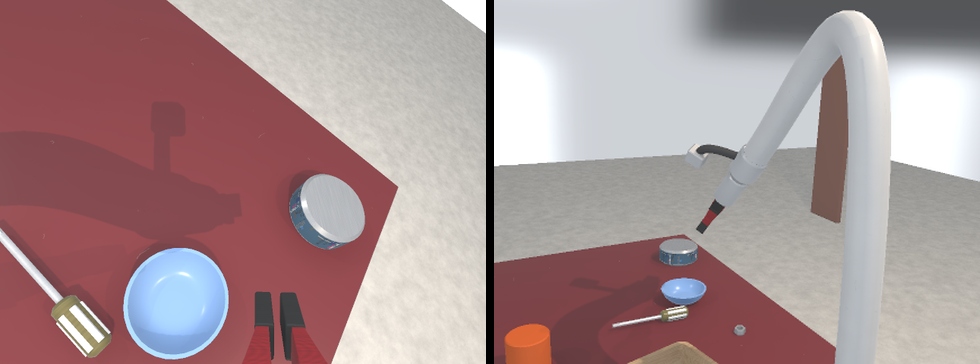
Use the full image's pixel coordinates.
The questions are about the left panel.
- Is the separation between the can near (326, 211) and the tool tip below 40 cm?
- Yes
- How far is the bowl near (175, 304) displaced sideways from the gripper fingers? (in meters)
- Left by 0.079 m
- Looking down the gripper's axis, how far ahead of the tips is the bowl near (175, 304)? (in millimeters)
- 97 mm
